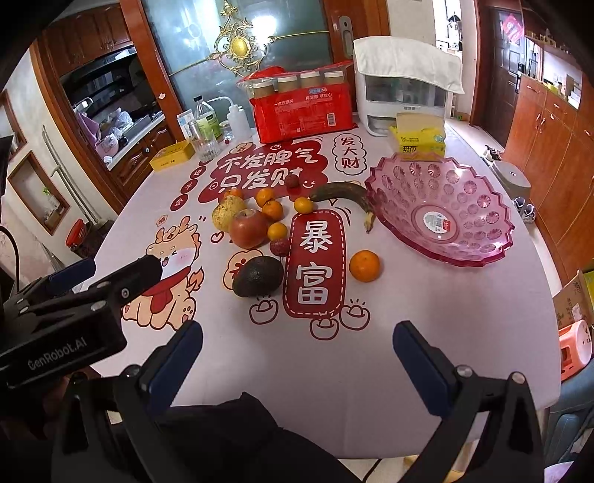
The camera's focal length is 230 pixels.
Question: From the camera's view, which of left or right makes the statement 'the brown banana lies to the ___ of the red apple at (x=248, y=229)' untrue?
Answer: Left.

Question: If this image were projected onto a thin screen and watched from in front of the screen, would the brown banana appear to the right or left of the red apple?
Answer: Right.

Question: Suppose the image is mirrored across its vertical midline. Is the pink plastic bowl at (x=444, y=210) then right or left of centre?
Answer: Left.

